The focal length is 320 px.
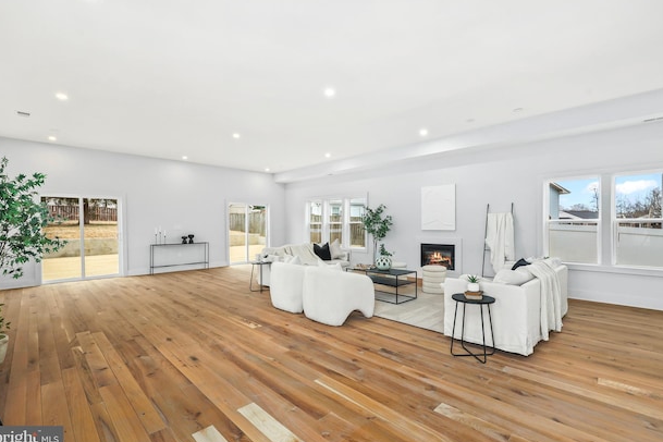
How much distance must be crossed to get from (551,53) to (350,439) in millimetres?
3919

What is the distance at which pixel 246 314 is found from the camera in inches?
185

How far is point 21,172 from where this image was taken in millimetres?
6687

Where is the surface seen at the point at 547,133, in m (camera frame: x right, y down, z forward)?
(3.50, -1.42, 5.07)

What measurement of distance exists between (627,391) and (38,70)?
6.51m

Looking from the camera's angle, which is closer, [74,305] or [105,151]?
[74,305]

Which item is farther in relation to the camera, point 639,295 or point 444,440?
point 639,295

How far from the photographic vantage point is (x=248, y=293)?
604 centimetres

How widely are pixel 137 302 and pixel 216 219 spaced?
4.36 metres

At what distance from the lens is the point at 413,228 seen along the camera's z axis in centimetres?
760

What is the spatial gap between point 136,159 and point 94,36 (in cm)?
577

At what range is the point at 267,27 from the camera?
9.20 feet

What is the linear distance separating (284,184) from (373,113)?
6.76 meters

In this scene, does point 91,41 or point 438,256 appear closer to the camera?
point 91,41

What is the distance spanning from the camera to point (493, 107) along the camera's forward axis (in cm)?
466

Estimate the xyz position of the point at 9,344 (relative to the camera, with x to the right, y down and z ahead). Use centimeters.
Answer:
(-353, 135, 354)

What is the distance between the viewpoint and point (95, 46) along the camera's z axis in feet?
10.2

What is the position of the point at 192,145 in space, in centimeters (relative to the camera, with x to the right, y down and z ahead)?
(-307, -167, 702)

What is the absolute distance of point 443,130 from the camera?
5.83 metres

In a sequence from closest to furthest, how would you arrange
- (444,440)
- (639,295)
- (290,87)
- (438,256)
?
(444,440) < (290,87) < (639,295) < (438,256)

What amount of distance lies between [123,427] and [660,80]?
639cm

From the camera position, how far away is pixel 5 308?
5.04m

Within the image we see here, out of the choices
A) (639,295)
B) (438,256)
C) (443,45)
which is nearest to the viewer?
(443,45)
